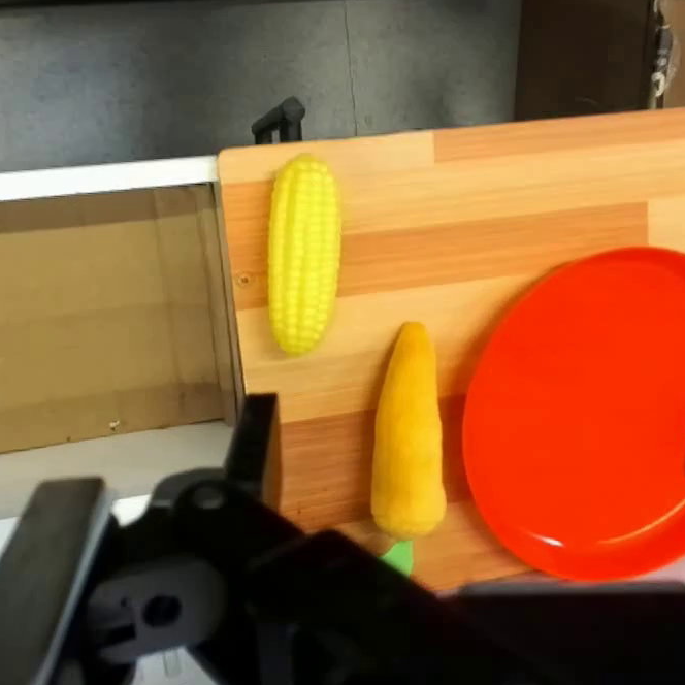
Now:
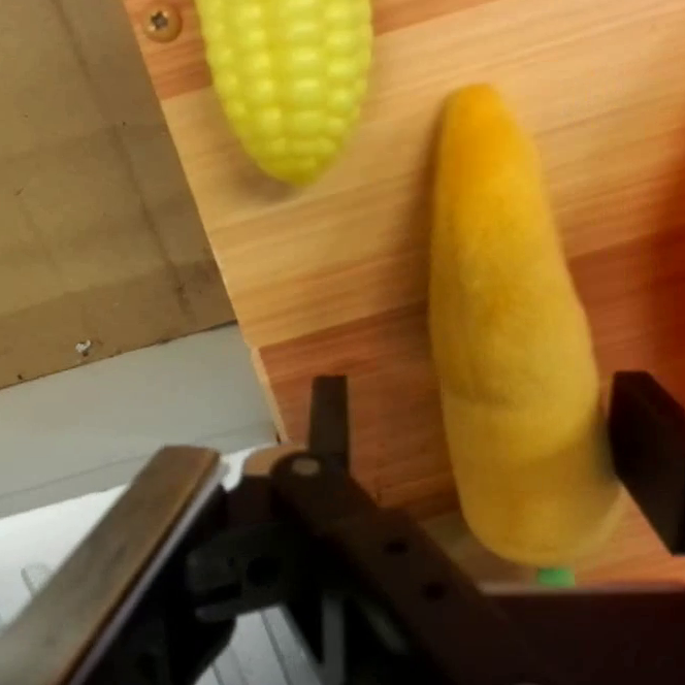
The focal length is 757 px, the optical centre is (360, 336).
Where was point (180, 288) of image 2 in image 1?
[182, 396]
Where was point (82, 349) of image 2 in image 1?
[112, 425]
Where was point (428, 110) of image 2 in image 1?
[350, 333]
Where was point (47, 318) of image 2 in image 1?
[99, 404]
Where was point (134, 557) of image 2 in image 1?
on the gripper
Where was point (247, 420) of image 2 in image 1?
hidden
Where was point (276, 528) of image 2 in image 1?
on the gripper
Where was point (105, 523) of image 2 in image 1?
on the gripper
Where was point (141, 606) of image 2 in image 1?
on the gripper
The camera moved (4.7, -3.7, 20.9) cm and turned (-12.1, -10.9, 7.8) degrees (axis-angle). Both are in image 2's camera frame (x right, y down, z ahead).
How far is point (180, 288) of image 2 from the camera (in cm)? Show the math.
In image 1: (182, 396)
Lens distortion: small
Corrected for the turn = (182, 396) rotated by (12.1, 10.9, -7.8) degrees = (328, 249)
Disparity in x = 328 − 180 = 148 px
Pixels from centre = 328 − 360 = -32 px
Depth = (focal length × move right − pixels from centre × move ahead) / disparity = (757 × 4.7 − (-32) × 20.9) / 148 = (3557.9 − (-668.8)) / 148 = 4226.7 / 148 = 28.6 cm
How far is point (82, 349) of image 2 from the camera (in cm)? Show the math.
In image 1: (112, 425)
Lens distortion: small
Corrected for the turn = (112, 425) rotated by (12.1, 10.9, -7.8) degrees = (268, 286)
Disparity in x = 268 − 82 = 186 px
Pixels from centre = 268 − 360 = -92 px
Depth = (focal length × move right − pixels from centre × move ahead) / disparity = (757 × 4.7 − (-92) × 20.9) / 186 = (3557.9 − (-1922.8)) / 186 = 5480.7 / 186 = 29.5 cm
